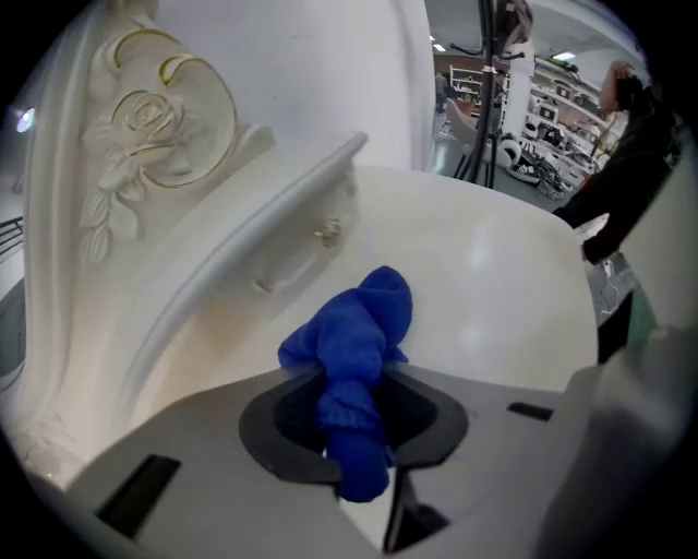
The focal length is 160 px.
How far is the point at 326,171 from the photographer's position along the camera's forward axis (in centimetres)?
9.3

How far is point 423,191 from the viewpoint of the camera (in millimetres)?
197

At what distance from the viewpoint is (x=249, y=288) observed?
107 mm

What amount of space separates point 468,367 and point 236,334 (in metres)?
0.204

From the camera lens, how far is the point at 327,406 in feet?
0.244

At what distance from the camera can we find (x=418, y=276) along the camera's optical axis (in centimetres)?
13.7

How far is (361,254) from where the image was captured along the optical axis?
162mm

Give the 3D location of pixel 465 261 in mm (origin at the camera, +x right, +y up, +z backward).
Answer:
(108, 17, -134)

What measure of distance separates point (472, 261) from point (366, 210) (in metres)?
0.134

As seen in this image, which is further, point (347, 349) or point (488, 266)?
point (488, 266)

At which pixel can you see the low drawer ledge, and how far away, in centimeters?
(312,224), 12.3 centimeters

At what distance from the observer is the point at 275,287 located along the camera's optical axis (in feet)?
0.406

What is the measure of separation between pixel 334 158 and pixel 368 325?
4.42 inches

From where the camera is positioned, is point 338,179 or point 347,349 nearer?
point 347,349

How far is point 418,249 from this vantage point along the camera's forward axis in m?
0.151

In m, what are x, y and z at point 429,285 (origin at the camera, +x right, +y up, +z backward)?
(0.068, -0.005, -0.131)

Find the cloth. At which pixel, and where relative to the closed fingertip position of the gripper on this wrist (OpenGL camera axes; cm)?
[357, 340], offset (-0.3, 1.8, 1.7)

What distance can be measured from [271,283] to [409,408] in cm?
12.1

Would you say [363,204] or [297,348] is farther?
[363,204]
